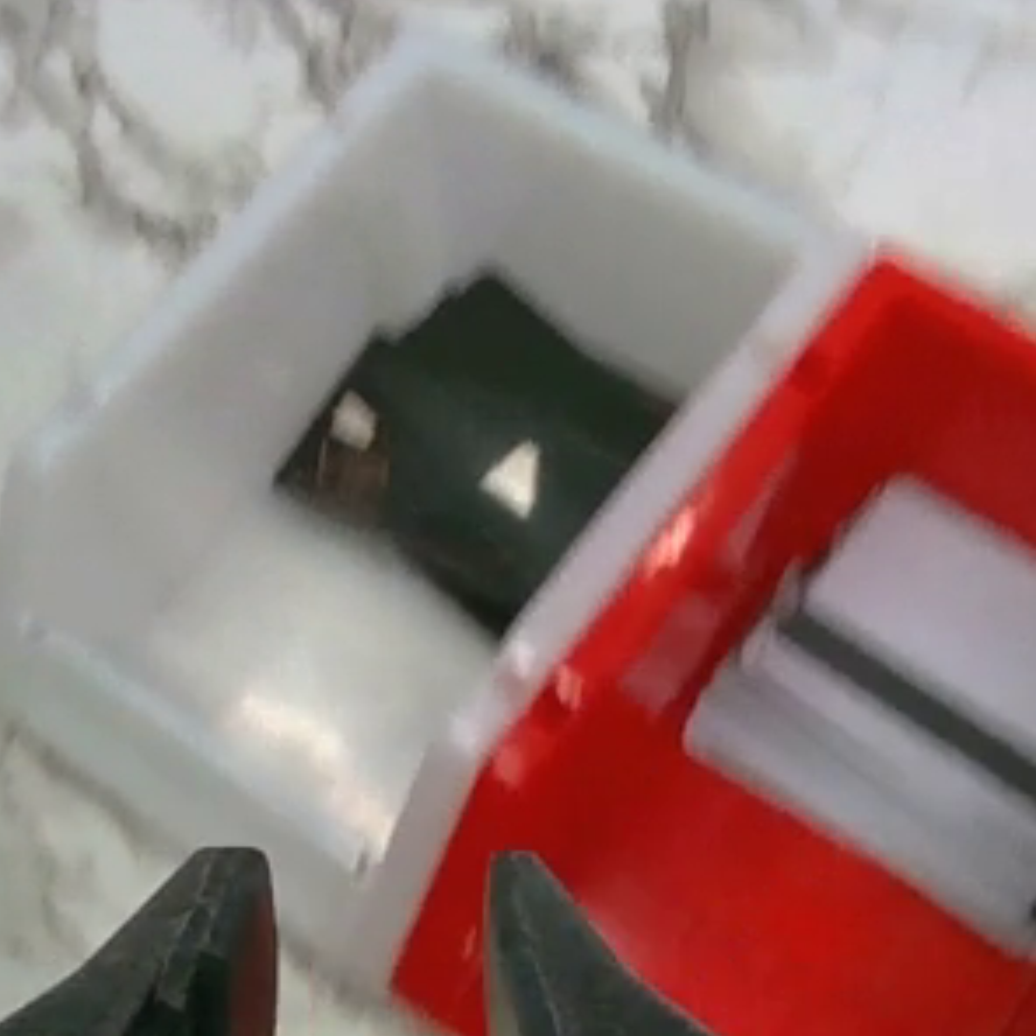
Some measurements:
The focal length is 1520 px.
Q: how big is the white bin lengthwise
A: 7.3 inches.
Q: Depth reading at the white bin?
A: 15.0 inches, roughly.
